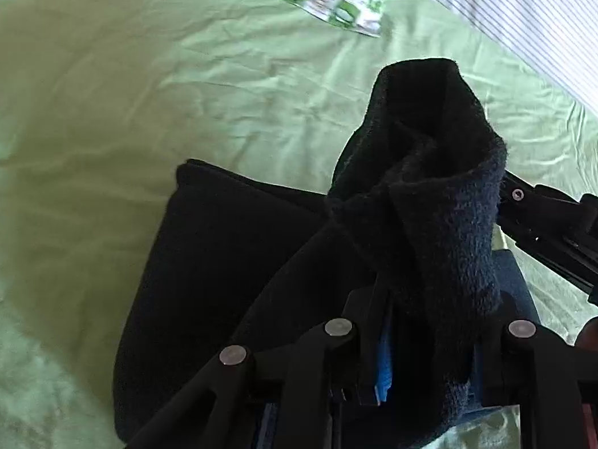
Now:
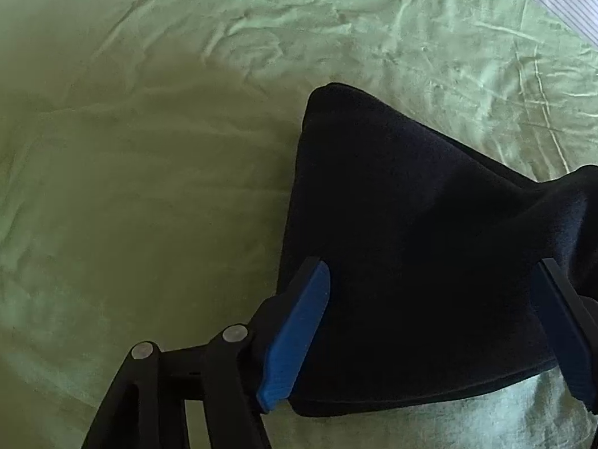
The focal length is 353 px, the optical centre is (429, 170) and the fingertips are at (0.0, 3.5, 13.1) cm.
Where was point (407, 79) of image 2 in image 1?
[329, 136]
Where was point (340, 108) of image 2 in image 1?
[201, 186]
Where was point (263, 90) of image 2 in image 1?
[177, 153]
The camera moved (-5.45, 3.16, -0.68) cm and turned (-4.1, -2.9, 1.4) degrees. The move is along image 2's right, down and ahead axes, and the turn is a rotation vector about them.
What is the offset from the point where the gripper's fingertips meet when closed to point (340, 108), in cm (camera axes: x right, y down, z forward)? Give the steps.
Match in image 1: (201, 186)
Lens distortion: too large to triangulate
Estimated depth ≈ 17.5 cm
Right of the camera = (x − centre x) × depth / focal length = (340 − 429) × 17.5 / 353 = -4.4 cm
Down from the camera = (y − centre y) × depth / focal length = (108 − 170) × 17.5 / 353 = -3.1 cm
Offset = (right, down, depth) − fingertips = (-4.4, -3.1, 17.5) − (0.0, 3.5, 13.1) = (-4.4, -6.6, 4.4) cm
Between the fingers? no
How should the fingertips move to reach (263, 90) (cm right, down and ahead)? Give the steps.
Match in image 1: (177, 153)
Lens distortion: too large to triangulate
Estimated depth ≈ 21.8 cm
Right of the camera ≈ -11.4 cm
Down from the camera ≈ -5.4 cm
Offset = (right, down, depth) − fingertips = (-11.4, -5.4, 21.8) − (0.0, 3.5, 13.1) = (-11.4, -8.9, 8.7) cm
Between the fingers? no
